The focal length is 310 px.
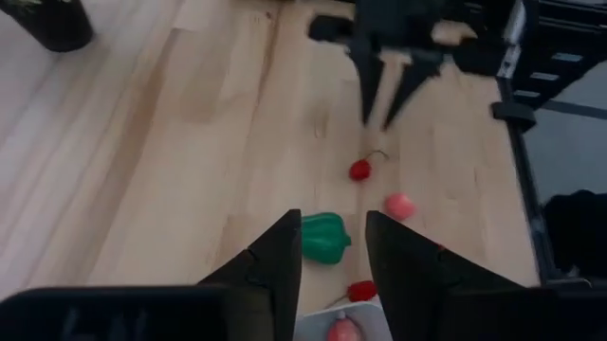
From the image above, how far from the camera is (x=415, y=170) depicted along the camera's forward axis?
37.2cm

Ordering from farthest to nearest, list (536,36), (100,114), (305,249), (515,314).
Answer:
(536,36) > (100,114) > (305,249) > (515,314)

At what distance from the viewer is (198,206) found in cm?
32.1

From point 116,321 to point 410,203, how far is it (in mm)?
321

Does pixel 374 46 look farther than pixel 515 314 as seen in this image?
Yes

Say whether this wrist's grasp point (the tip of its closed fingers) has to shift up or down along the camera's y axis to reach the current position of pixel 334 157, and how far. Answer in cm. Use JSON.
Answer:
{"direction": "up", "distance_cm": 3.8}

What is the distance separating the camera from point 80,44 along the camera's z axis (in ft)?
1.304

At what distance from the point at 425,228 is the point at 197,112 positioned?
30.0 cm

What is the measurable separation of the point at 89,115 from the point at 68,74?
7.5 cm

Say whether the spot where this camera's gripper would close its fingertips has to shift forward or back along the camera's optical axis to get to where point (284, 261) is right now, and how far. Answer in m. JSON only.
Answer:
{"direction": "back", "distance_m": 0.040}

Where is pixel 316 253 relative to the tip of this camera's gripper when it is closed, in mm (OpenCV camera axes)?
(-1, 54, 171)

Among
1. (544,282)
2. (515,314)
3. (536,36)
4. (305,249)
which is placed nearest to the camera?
(515,314)

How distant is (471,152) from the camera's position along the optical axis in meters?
0.395

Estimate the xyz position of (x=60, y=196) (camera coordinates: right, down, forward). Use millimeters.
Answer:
(-251, 24, 310)

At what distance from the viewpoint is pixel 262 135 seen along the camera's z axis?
370 mm

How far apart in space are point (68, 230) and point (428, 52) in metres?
0.383

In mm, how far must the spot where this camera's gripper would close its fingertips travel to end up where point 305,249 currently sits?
184

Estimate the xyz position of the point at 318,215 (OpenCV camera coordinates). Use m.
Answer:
(0.012, 0.040, 0.296)

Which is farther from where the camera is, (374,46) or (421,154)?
(421,154)

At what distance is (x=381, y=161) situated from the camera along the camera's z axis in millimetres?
372

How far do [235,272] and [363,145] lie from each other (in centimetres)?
33.3

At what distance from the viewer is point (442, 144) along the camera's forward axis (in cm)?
39.5

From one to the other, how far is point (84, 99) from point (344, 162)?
1.053ft

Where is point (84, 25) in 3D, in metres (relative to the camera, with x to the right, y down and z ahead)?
(-0.285, -0.192, 0.391)

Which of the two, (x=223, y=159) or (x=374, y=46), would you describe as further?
(x=223, y=159)

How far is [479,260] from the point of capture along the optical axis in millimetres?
328

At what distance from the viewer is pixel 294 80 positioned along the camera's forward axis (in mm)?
416
